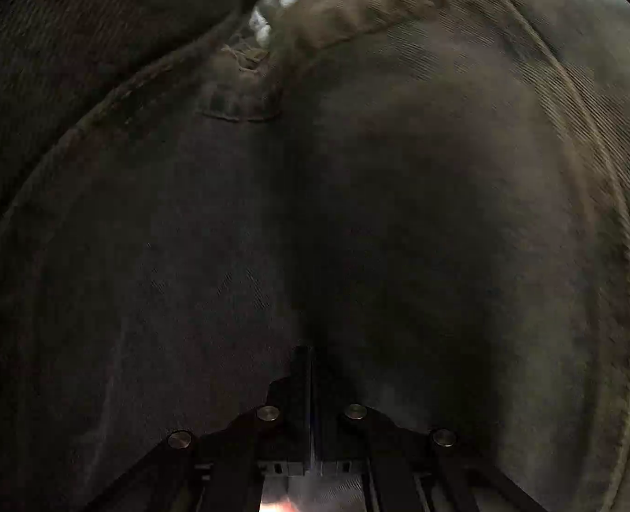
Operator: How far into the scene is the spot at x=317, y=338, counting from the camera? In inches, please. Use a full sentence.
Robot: The depth of the spot at x=317, y=338 is 4.7 in.
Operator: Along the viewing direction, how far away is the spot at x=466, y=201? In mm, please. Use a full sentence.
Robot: The spot at x=466, y=201 sits 88 mm from the camera.
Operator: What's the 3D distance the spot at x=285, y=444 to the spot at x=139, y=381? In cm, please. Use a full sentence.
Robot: The segment joining the spot at x=285, y=444 and the spot at x=139, y=381 has a length of 9.7 cm.
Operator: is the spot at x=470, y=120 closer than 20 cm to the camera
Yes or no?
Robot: Yes
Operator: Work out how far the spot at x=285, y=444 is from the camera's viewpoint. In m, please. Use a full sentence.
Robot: The z-distance from the camera to the spot at x=285, y=444 is 0.066 m.
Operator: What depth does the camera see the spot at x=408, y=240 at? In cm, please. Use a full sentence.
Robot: The spot at x=408, y=240 has a depth from the camera of 10.1 cm.
